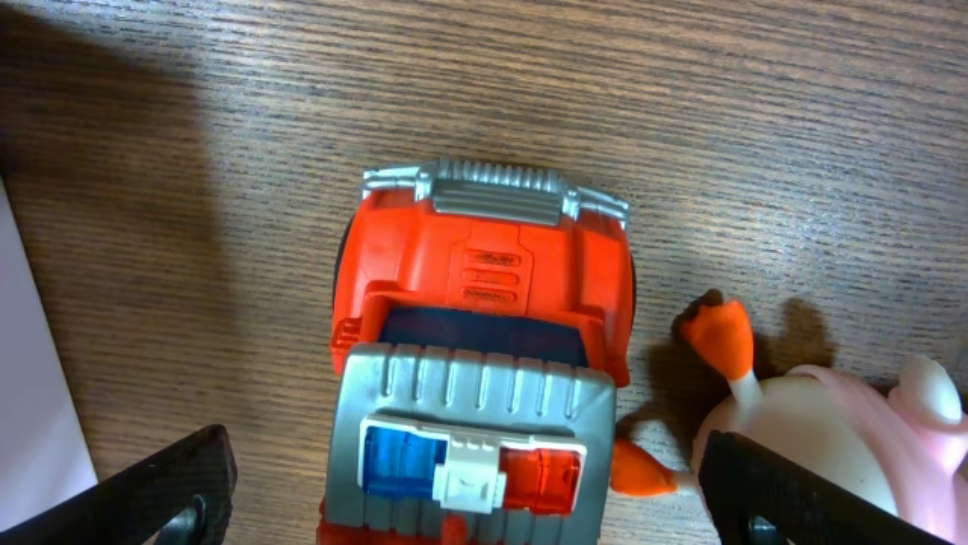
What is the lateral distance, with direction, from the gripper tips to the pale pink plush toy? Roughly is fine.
Right by 9 cm
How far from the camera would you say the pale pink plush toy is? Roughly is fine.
Approx. 10 cm
